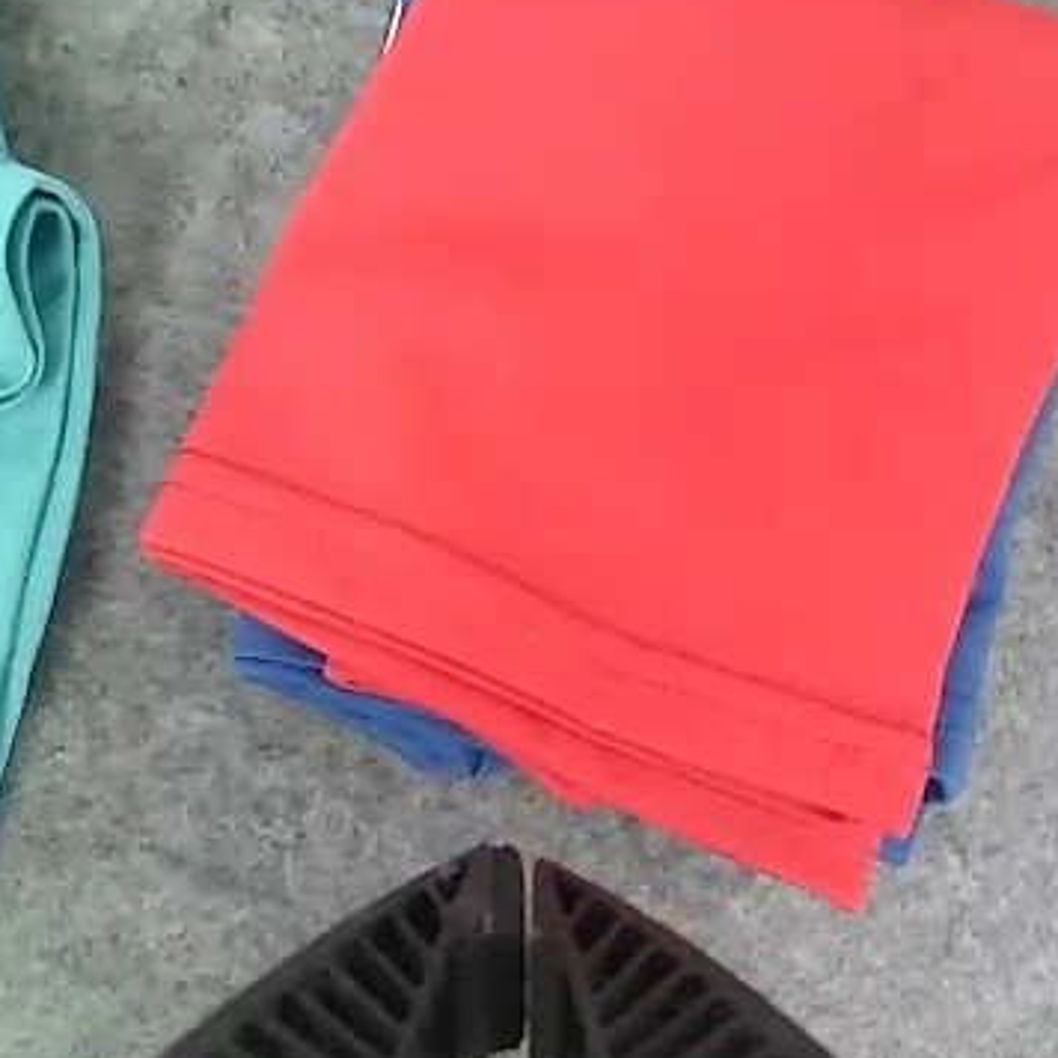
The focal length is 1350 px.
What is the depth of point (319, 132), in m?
0.265
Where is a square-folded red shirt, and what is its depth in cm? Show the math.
Pixel: (687, 271)
Edge pixels: (302, 200), (1006, 481)
Apparent span = √((1006 − 302)² + (481 − 200)²) = 758 px
Actual span ≈ 13.0 cm
Distance = focal length × actual span ÷ apparent span = 1350 × 13.0 ÷ 758 = 23.2 cm
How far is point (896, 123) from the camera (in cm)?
23.8
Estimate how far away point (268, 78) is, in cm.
26.3
